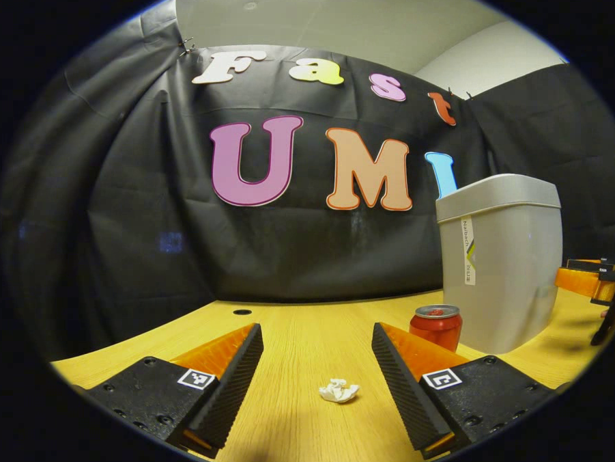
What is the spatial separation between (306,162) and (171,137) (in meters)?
0.46

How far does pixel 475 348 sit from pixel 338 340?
0.816 ft

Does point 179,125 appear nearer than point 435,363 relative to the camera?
No

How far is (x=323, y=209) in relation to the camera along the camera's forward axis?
623 mm

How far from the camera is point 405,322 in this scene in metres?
0.40

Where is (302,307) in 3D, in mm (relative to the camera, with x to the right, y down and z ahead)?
(-17, 251, 594)

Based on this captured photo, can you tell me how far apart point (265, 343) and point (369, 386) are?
213 millimetres

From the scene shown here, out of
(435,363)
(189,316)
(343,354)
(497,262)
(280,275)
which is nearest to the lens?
(435,363)

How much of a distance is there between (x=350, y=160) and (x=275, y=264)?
1.393ft

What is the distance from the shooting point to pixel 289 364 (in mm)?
260

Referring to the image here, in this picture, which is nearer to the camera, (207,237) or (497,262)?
(497,262)

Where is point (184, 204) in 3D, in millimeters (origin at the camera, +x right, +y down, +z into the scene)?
(-365, -93, 572)

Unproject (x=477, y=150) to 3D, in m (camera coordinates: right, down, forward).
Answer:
(0.754, -0.416, 0.692)

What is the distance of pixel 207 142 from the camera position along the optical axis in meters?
0.58

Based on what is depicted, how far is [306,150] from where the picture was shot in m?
0.61

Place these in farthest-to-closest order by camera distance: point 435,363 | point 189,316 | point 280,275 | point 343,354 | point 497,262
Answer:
point 280,275 → point 189,316 → point 343,354 → point 497,262 → point 435,363

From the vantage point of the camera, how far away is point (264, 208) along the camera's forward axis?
1.996 feet

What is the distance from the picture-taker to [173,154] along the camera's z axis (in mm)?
550

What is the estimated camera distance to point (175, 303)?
0.56 m

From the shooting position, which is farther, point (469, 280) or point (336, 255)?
point (336, 255)

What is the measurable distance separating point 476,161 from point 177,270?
123.5 centimetres

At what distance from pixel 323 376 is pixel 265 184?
0.54 m

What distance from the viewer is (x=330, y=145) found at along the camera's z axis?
62.2 cm
